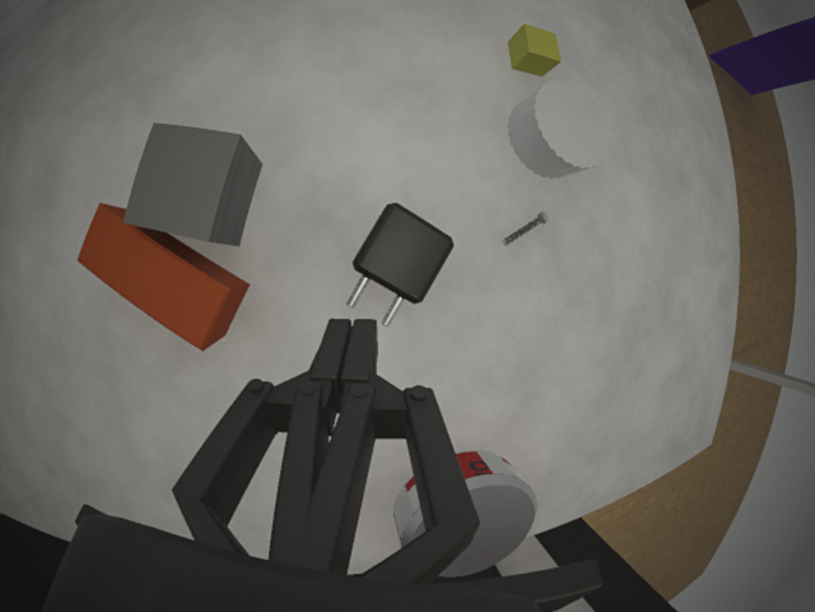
<question>Right or left: which way to slide the gripper toward the bolt?</question>
<answer>Right!</answer>
<question>Must the jaws be moved left so they line up with the charger?</question>
<answer>No.</answer>
<question>how far is the hand from the can at the finger tips</question>
<answer>12.6 cm, roughly.</answer>
<question>Alignment to point <233, 300>, two components please: lateral and vertical.</question>
<answer>Go 5.7 cm to the left and 0.4 cm up.</answer>
<question>How far am I from the cube at <534, 50>, measured at the fingertips?</question>
<answer>The gap is 18.1 cm.</answer>
<question>Left/right offset of the block at <194, 184> with respect to the end effector?</question>
<answer>Best guess: 6.2 cm to the left.</answer>
<question>Estimate how much forward motion is left before the fingertips draw even with the block at <194, 184>.</question>
<answer>1.6 cm forward.</answer>
<question>Would you say the block at <162, 277> is less than 4 cm from the gripper's fingertips?</question>
<answer>No.</answer>
